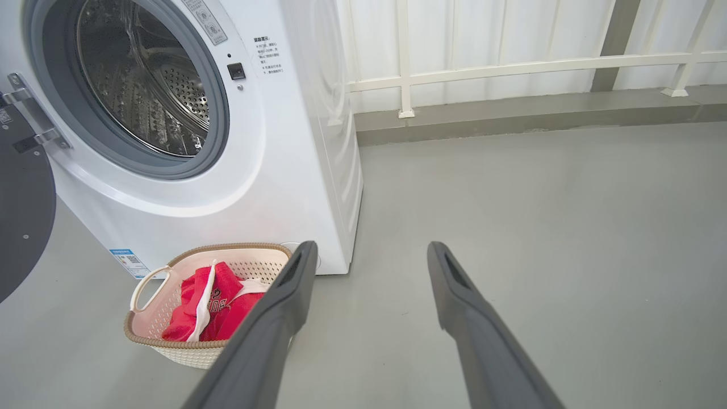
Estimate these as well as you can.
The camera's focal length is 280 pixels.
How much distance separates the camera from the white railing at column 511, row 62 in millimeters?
1240 millimeters

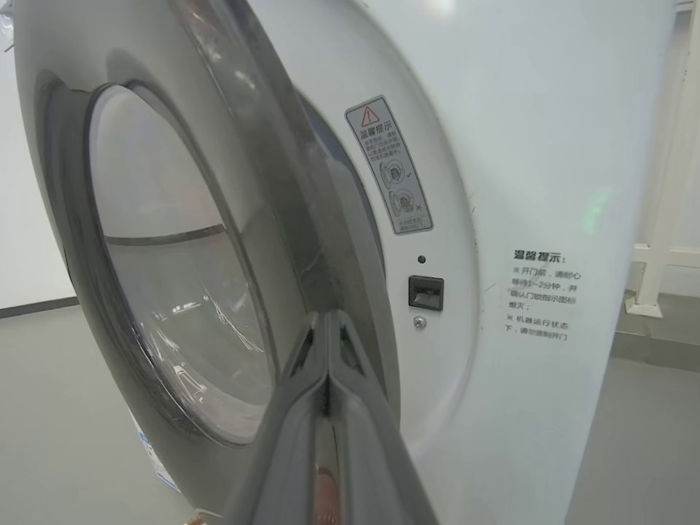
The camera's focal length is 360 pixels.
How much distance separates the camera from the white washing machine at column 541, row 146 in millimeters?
186 millimeters

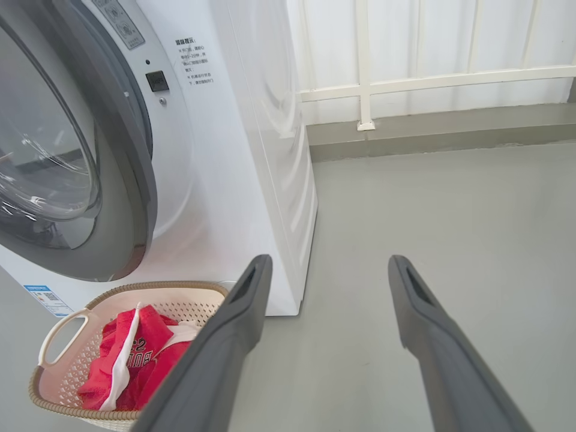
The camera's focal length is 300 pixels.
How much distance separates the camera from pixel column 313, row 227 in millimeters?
844 millimeters

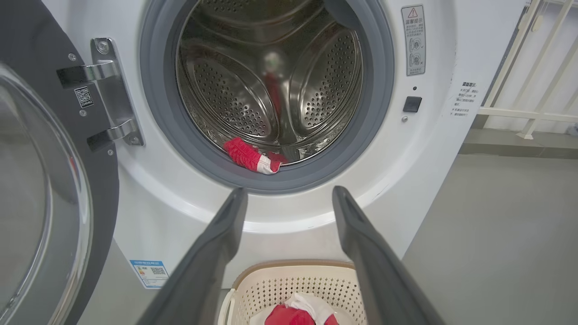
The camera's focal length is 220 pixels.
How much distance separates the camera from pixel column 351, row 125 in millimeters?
357 millimeters

